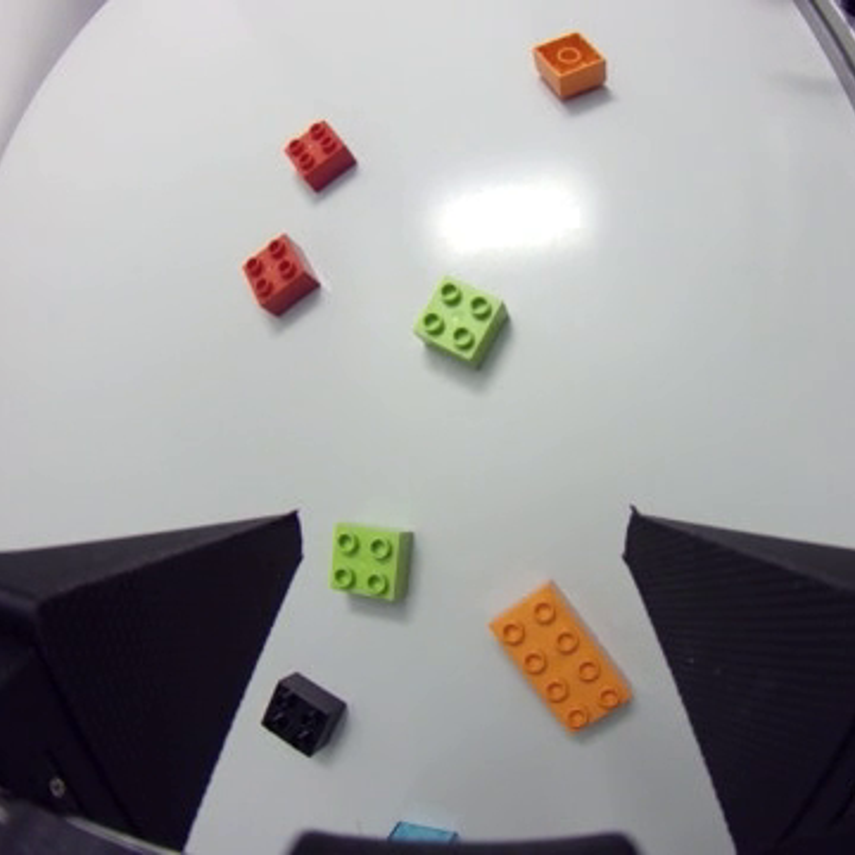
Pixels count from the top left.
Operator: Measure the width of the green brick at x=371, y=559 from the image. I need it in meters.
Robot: About 0.034m
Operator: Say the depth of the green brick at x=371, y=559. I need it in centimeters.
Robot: About 22.7cm
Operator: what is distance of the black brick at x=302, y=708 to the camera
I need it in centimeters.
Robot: About 21.9cm
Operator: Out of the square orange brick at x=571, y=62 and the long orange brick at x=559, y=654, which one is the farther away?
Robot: The square orange brick
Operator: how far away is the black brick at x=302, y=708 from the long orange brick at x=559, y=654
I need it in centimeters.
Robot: About 12.6cm
